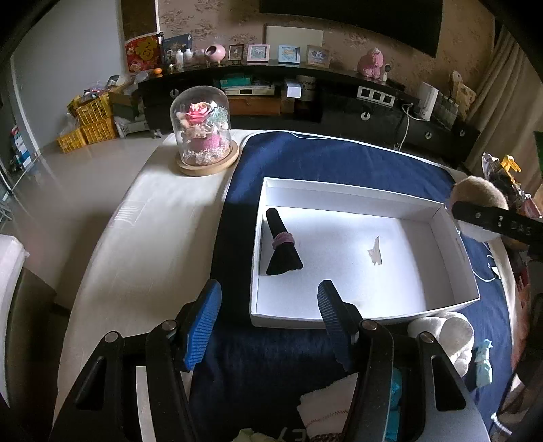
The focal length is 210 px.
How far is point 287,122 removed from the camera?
1.080m

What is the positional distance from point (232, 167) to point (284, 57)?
1.042 meters

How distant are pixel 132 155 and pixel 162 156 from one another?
3.494ft

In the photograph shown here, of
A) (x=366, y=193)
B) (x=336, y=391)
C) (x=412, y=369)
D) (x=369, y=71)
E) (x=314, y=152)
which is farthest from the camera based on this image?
(x=369, y=71)

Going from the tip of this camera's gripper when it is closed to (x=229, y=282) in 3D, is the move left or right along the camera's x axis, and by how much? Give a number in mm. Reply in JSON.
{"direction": "left", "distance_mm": 42}

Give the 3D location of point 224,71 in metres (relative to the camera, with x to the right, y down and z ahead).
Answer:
(-0.233, -0.857, 0.862)

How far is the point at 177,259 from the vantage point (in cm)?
24.2

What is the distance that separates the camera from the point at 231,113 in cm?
110.2

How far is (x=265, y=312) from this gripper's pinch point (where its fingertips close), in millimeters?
90

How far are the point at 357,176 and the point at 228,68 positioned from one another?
987 millimetres

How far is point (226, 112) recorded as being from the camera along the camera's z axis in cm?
30.4

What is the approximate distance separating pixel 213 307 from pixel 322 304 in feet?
0.189

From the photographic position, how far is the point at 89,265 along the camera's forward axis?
227 millimetres

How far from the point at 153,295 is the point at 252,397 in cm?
15.7

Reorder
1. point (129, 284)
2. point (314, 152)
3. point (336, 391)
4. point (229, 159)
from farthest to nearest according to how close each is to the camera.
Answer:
point (314, 152) → point (229, 159) → point (129, 284) → point (336, 391)

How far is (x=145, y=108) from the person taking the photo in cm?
98.7

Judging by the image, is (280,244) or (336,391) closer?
(336,391)

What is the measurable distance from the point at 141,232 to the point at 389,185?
0.431 metres

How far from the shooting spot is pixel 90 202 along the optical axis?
0.899 meters

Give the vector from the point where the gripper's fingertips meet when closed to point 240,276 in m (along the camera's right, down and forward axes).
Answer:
(-0.031, 0.015, 0.097)

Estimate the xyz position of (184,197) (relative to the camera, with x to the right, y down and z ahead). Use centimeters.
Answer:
(-13.1, -5.5, 30.7)

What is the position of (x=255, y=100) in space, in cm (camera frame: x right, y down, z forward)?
(-7.3, -75.9, 103.9)

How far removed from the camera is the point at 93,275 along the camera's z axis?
0.217 m

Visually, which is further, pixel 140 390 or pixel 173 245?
pixel 173 245

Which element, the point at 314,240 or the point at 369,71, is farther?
the point at 369,71

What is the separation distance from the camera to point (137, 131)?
128.3 centimetres

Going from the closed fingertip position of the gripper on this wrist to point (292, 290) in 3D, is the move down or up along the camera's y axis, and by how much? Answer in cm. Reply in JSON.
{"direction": "down", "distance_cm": 2.9}
